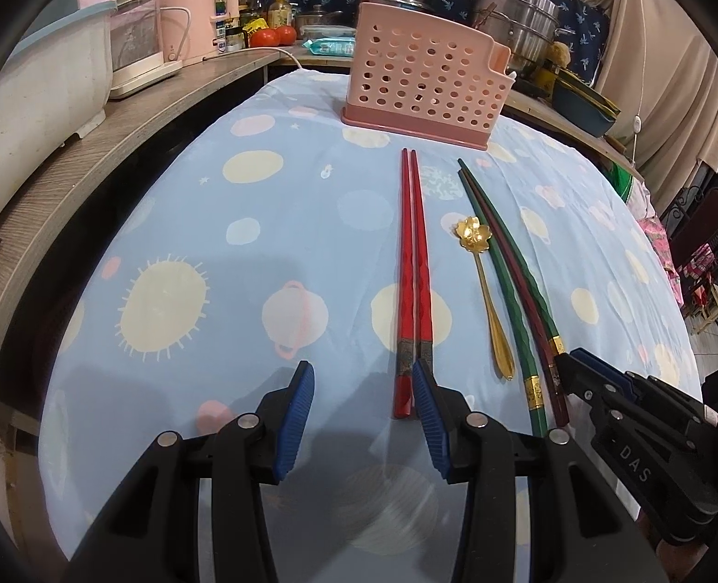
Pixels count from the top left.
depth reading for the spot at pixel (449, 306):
6.4 inches.
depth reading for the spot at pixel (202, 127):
11.4 inches.
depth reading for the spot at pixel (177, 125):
9.8 inches.
